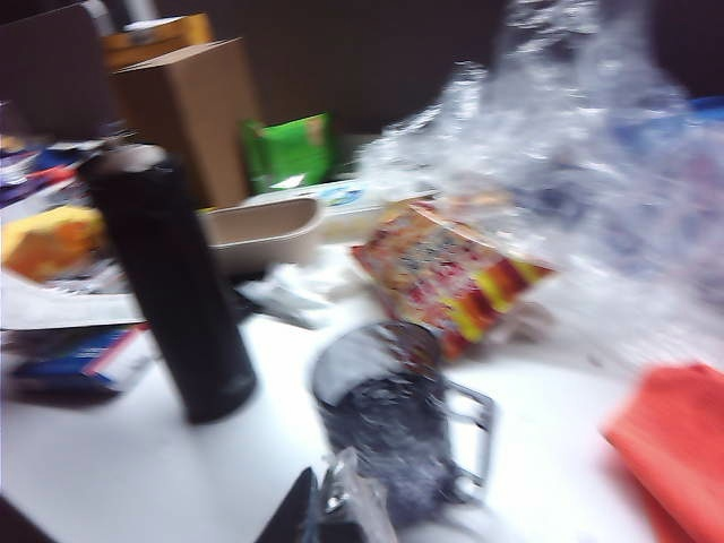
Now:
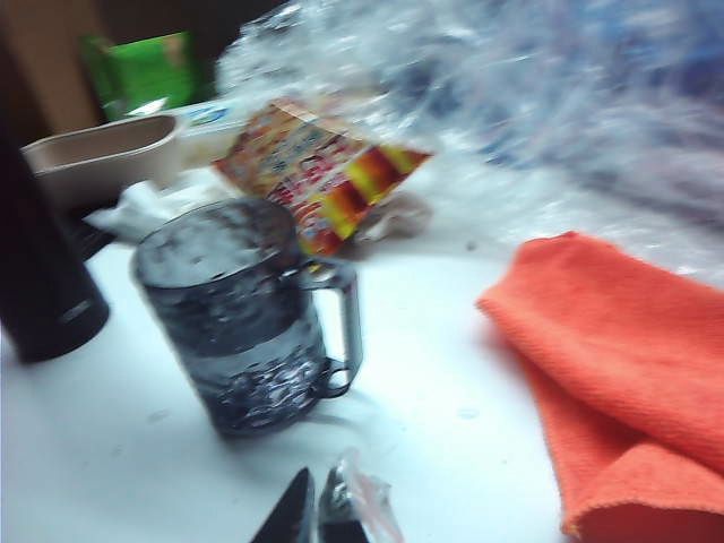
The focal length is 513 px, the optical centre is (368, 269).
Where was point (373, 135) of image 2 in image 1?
[503, 245]
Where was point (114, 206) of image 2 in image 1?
[262, 279]
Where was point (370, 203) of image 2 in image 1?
[498, 311]
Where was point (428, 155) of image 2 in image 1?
[555, 271]
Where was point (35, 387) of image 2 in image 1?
[201, 448]
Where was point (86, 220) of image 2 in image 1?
[238, 290]
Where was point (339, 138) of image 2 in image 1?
[472, 247]
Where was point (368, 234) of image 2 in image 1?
[493, 339]
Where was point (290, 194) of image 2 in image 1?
[422, 294]
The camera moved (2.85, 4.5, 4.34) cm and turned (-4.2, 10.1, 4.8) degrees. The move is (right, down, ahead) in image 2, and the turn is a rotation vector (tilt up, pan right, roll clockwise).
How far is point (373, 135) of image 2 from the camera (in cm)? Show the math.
Same point in image 1: (503, 245)
Lens distortion: small
Without the rotation = (503, 245) rotated by (4.2, -10.1, -4.8) degrees = (406, 201)
Disparity in y = 201 − 135 = 66 px
Pixels from centre = 201 − 269 = -68 px
Depth = (focal length × move down − pixels from centre × move ahead) ÷ disparity = (513 × 4.5 − (-68) × 4.34) ÷ 66 = (2308.5 − (-295.12)) ÷ 66 = 2603.62 ÷ 66 = 39.4 cm
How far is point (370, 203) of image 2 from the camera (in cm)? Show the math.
Same point in image 1: (498, 311)
Lens distortion: small
Without the rotation = (498, 311) rotated by (4.2, -10.1, -4.8) degrees = (406, 266)
Disparity in y = 266 − 203 = 63 px
Pixels from centre = 266 − 269 = -3 px
Depth = (focal length × move down − pixels from centre × move ahead) ÷ disparity = (513 × 4.5 − (-3) × 4.34) ÷ 63 = (2308.5 − (-13.02)) ÷ 63 = 2321.52 ÷ 63 = 36.8 cm
